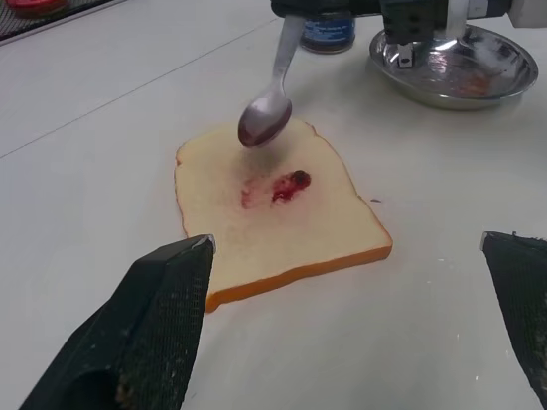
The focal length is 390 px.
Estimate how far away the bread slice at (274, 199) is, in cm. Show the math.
Actual span ≈ 11.5 cm
Edges: (184, 228), (351, 176)
Span in pixels = √((351 - 184)² + (228 - 176)²) = 175 px
Distance from the camera = focal length × actual span / span in pixels = 390 × 11.5 / 175 = 25.6 cm
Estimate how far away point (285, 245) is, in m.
0.23
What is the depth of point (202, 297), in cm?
9.3
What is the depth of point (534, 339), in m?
0.08
